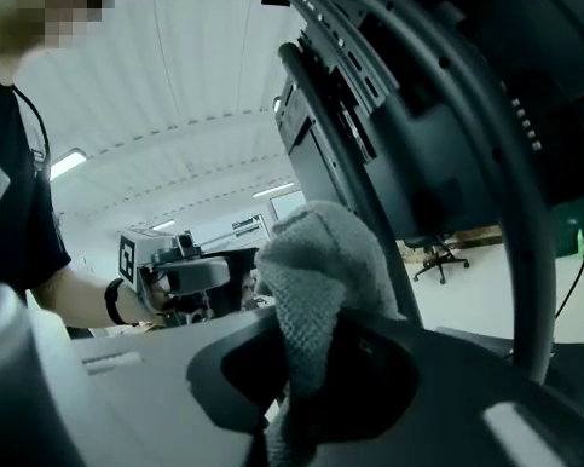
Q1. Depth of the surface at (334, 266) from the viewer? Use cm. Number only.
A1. 9.3

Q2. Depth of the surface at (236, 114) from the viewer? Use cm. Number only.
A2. 219.5

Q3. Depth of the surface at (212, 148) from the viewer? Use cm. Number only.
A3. 275.3

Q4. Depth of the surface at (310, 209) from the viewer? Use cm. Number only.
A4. 9.9

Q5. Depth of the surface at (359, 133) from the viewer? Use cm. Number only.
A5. 32.9

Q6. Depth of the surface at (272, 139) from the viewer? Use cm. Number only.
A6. 320.2

